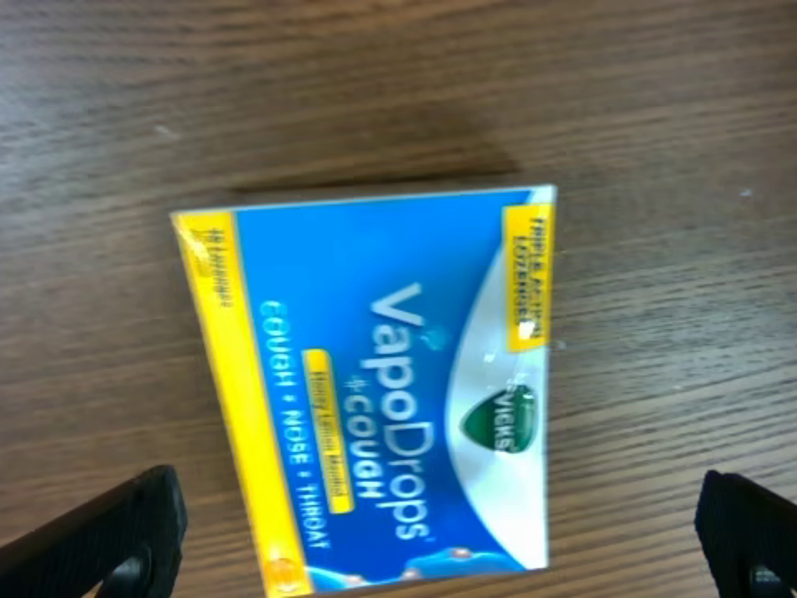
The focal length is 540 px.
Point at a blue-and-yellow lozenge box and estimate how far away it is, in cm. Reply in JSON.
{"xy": [372, 298], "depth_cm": 11.7}
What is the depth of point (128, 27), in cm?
12.2
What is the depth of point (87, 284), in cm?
14.1
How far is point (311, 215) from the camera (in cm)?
11.0
